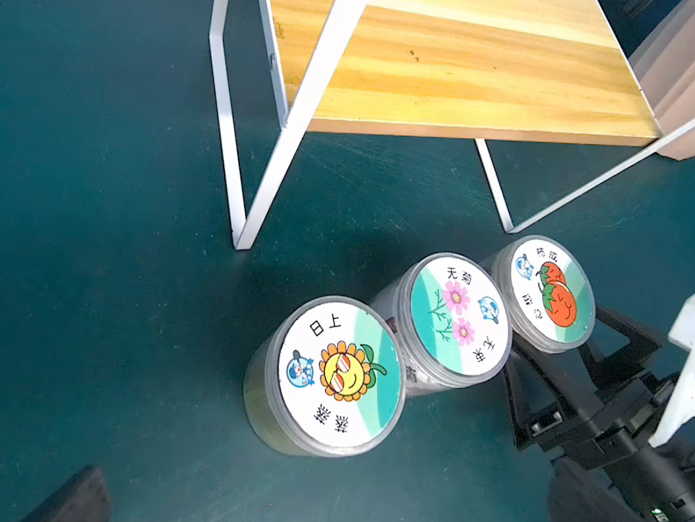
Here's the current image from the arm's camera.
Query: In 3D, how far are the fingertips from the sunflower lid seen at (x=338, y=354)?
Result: Estimated at 15.5 cm.
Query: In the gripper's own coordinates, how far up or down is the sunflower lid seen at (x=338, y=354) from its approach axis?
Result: Move 9.1 cm down.
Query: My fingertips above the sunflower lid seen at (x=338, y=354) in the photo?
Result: No.
